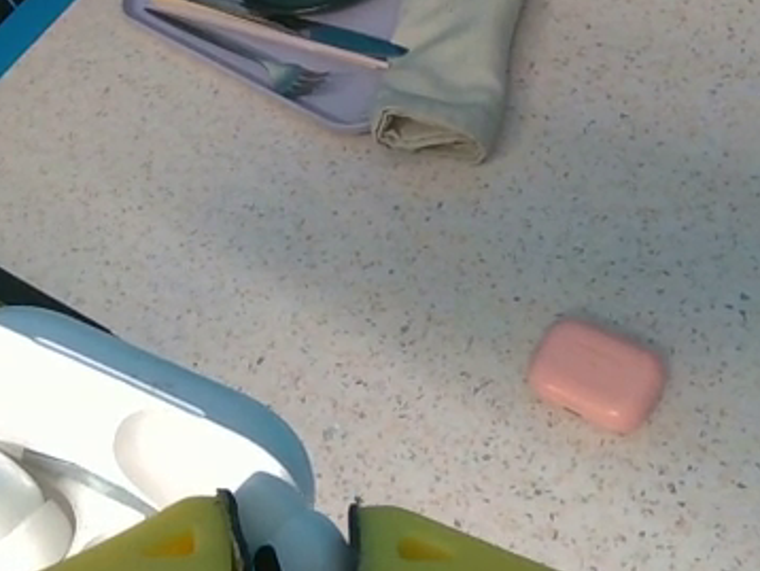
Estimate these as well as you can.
(1) Is the small pink case at (597,372) under 100 millimetres across?
Solution: Yes.
(2) Determine whether the small pink case at (597,372) must move left or right to become horizontally centred in the image.
Solution: Left.
